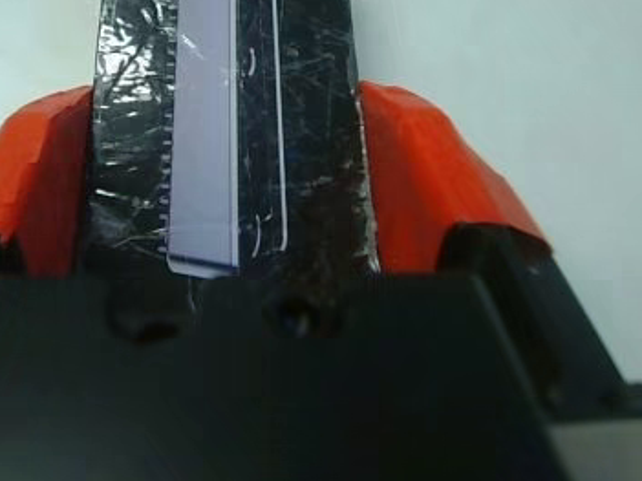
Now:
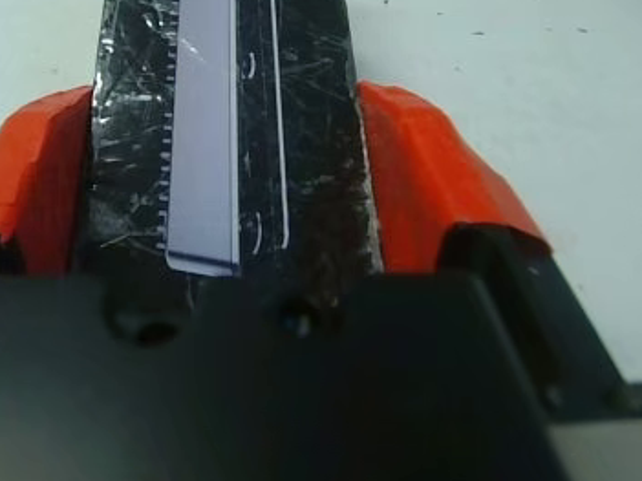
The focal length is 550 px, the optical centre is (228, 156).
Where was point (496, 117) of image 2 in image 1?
out of view
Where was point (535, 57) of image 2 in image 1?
out of view
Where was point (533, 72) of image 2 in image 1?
out of view
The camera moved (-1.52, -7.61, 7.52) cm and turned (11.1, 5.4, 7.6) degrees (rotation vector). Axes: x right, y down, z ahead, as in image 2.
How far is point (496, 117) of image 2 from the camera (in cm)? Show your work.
Same point in image 1: out of view, so can't triangulate
Depth ≈ 15.6 cm
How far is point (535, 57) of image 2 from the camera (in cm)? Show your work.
Same point in image 1: out of view, so can't triangulate
Depth ≈ 17.5 cm
